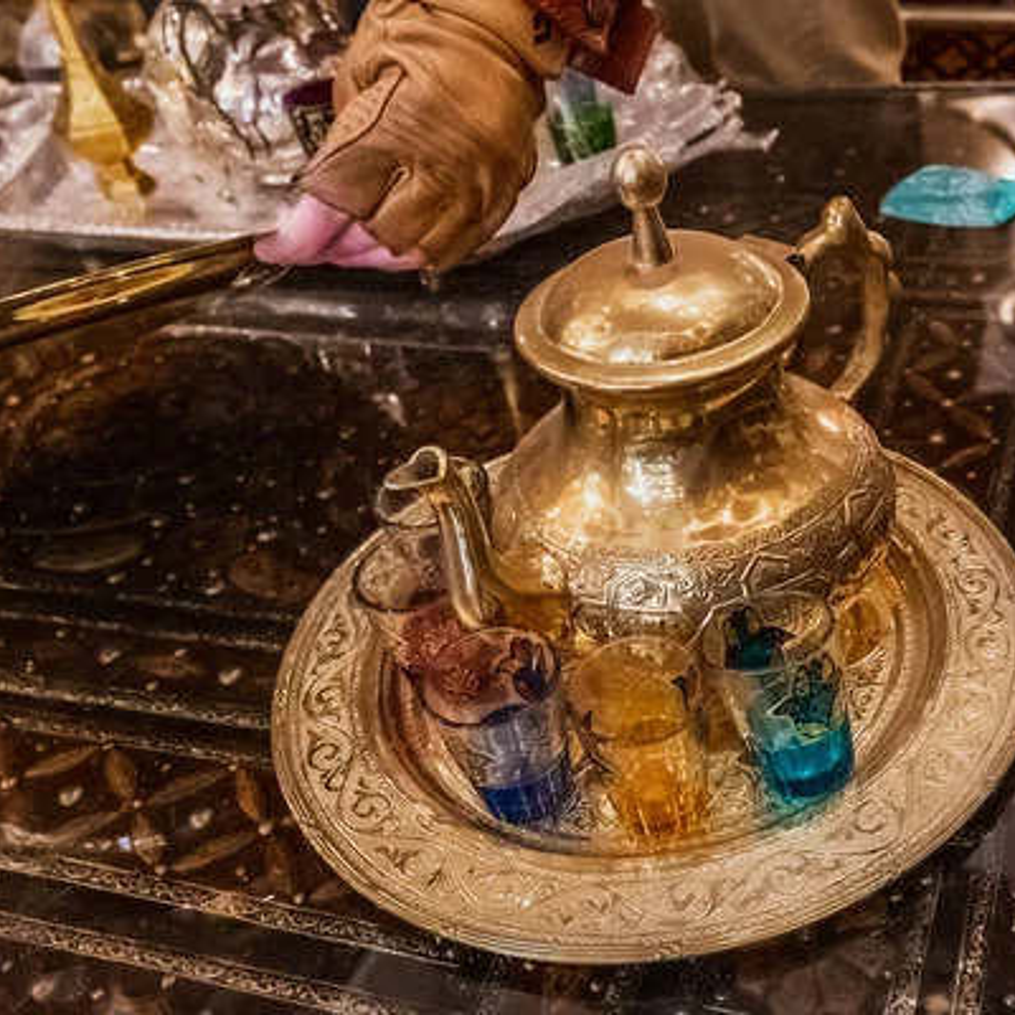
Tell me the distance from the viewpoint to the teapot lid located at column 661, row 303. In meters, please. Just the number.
0.925
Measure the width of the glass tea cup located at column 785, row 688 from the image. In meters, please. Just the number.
0.047
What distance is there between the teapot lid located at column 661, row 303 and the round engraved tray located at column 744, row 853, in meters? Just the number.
0.218
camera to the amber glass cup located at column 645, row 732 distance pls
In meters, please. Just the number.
0.940
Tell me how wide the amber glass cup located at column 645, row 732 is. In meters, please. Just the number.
0.051
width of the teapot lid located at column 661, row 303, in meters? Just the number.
0.114
